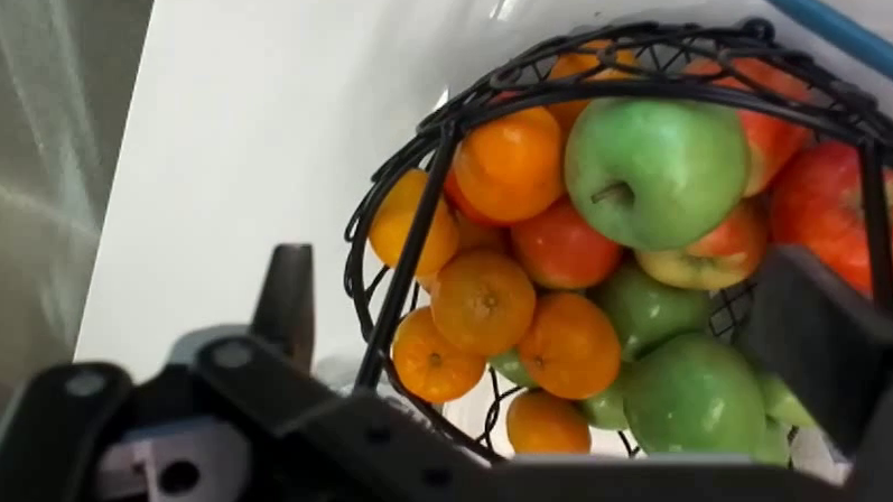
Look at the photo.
(1) Moving the apple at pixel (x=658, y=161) toward the round clementine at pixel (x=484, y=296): is that a move to the left or to the right in this view?
Solution: left
(2) Image-space vertical direction needed to move the round clementine onto the apple: up or down?
Solution: up
(3) Would the apple be too wide for fingers opened to 20 cm?
Solution: No
(4) Hey, can you tell me if the round clementine is wider than 8 cm?
Solution: No
